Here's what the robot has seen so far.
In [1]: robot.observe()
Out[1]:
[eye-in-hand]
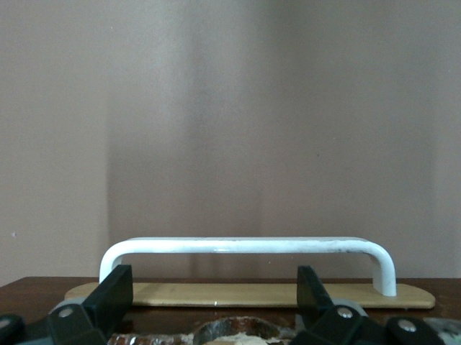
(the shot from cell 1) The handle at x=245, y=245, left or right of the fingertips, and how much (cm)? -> right: 1.8
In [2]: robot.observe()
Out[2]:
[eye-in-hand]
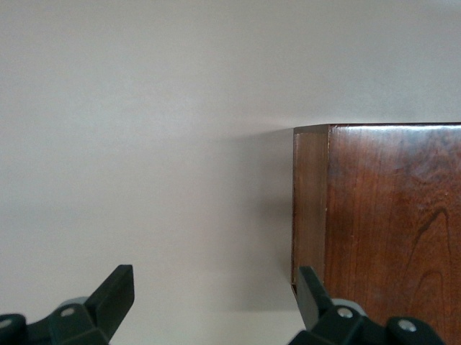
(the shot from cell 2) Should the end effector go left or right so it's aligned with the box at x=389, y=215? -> right
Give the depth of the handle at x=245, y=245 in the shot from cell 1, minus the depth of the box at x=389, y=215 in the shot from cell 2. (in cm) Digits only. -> -21.6
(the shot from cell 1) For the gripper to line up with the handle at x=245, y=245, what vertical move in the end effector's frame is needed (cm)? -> up: 2.2
